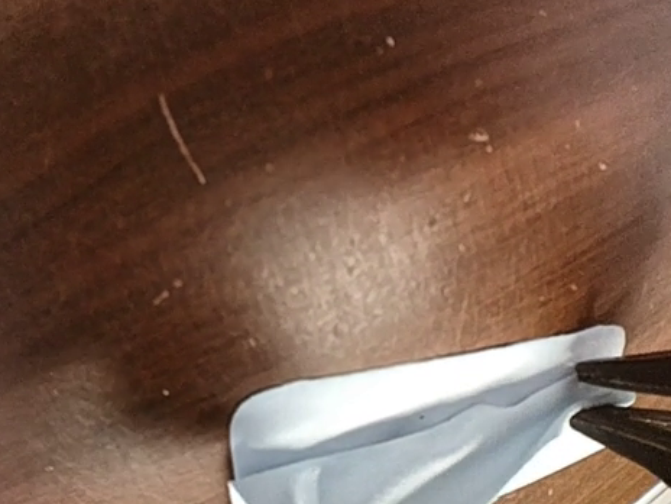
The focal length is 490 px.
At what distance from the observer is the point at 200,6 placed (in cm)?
7.9

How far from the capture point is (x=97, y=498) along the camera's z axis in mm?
101

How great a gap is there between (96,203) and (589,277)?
13.2 centimetres

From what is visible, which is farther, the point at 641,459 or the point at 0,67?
the point at 641,459

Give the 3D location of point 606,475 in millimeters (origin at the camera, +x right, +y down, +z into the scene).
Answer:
(125, 98, 183)

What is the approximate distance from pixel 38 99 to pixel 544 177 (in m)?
0.114

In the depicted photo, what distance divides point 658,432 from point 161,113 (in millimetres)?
138

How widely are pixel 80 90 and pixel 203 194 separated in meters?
0.031

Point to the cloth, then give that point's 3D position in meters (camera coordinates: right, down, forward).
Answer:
[414,438], at (0.022, 0.050, 0.125)

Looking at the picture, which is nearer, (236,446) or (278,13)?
(278,13)

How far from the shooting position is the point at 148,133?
0.083 m

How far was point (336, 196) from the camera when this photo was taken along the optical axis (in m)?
0.099

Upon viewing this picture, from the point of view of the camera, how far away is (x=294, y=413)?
0.112m

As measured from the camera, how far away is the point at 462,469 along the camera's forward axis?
131 mm

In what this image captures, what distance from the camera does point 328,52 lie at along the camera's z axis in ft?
0.292

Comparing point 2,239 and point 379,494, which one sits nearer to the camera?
point 2,239

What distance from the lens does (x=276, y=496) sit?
11.5cm

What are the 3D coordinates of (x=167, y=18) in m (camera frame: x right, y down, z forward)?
(-0.029, -0.042, 0.077)
